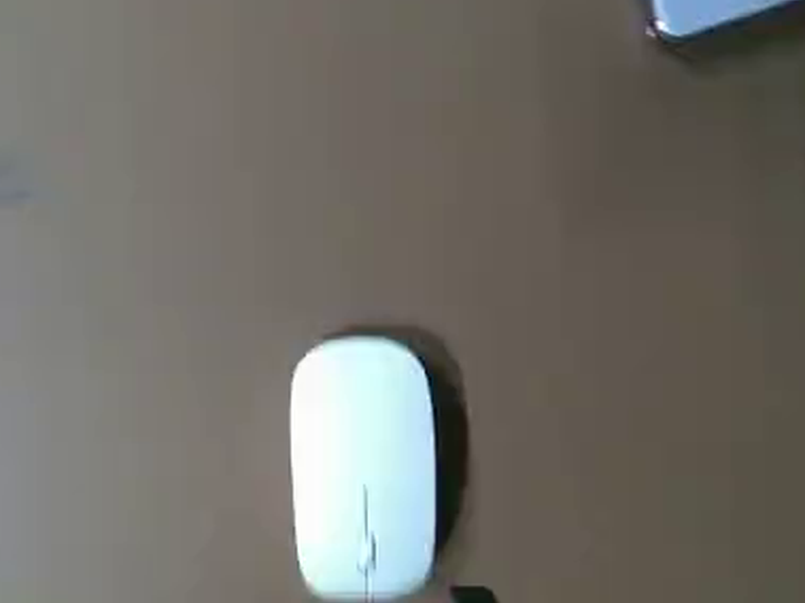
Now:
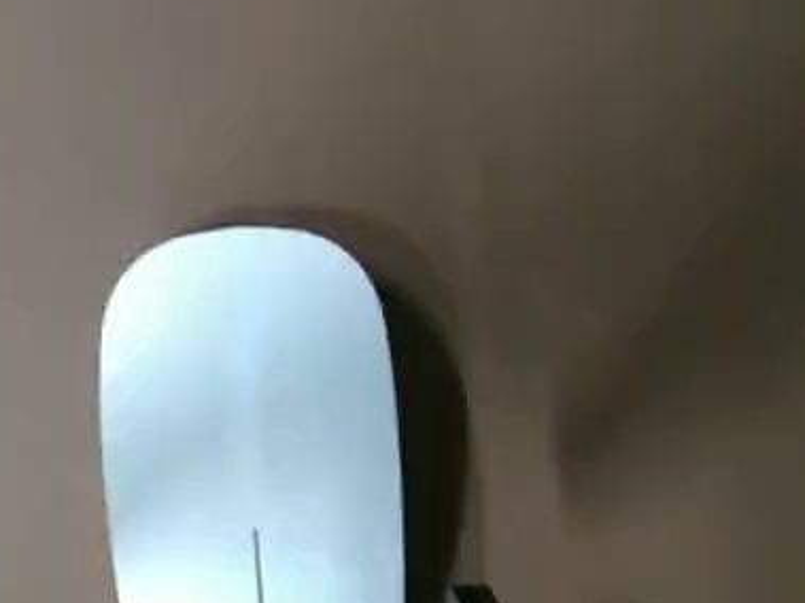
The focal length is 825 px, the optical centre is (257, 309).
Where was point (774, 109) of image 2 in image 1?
[627, 280]
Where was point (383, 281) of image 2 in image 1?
[427, 363]
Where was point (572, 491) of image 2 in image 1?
[524, 472]
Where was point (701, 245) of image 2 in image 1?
[591, 347]
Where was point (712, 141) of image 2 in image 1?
[596, 295]
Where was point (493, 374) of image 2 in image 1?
[483, 411]
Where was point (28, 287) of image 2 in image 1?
[245, 363]
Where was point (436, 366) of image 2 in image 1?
[454, 406]
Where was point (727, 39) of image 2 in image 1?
[603, 245]
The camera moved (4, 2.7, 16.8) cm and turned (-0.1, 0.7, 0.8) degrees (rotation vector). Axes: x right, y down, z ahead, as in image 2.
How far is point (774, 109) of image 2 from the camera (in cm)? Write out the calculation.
In image 1: (627, 280)
Lens distortion: small
Without the rotation = (627, 280) rotated by (0.1, -0.7, -0.8) degrees = (615, 274)
Disparity in y = 274 - 109 = 165 px
Pixels from centre = 274 - 309 = -35 px
Depth = (focal length * move down - pixels from centre * move ahead) / disparity = (825 * 2.7 - (-35) * 16.8) / 165 = (2227.5 - (-588)) / 165 = 2815.5 / 165 = 17.1 cm
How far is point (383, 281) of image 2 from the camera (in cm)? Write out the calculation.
In image 1: (427, 363)
Lens distortion: small
Without the rotation = (427, 363) rotated by (0.1, -0.7, -0.8) degrees = (417, 359)
Disparity in y = 359 - 281 = 78 px
Pixels from centre = 359 - 309 = 50 px
Depth = (focal length * move down - pixels from centre * move ahead) / disparity = (825 * 2.7 - 50 * 16.8) / 78 = (2227.5 - 840) / 78 = 1387.5 / 78 = 17.8 cm
